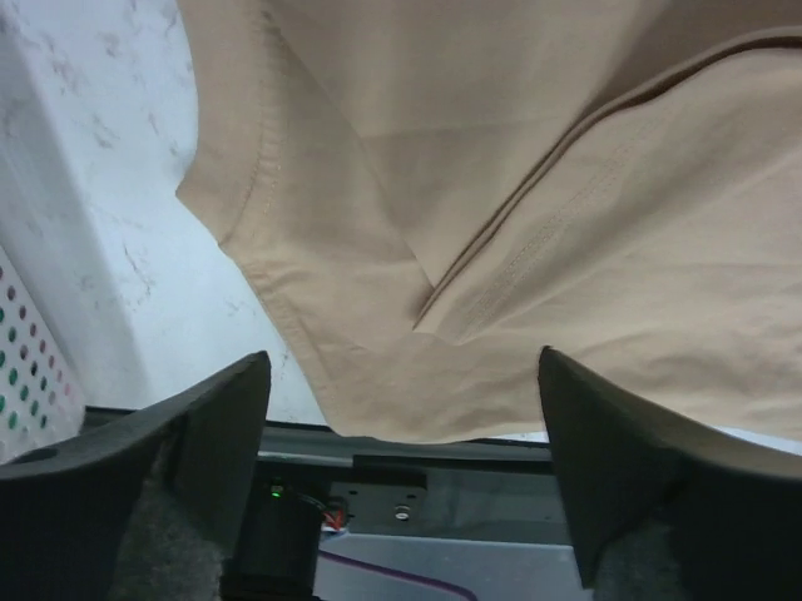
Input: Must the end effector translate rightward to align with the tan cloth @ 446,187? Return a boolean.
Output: true
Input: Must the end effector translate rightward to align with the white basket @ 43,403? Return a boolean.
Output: false
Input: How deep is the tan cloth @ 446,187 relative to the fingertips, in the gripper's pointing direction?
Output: Approximately 6.5 centimetres.
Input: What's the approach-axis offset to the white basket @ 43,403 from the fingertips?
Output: 2.3 centimetres forward.
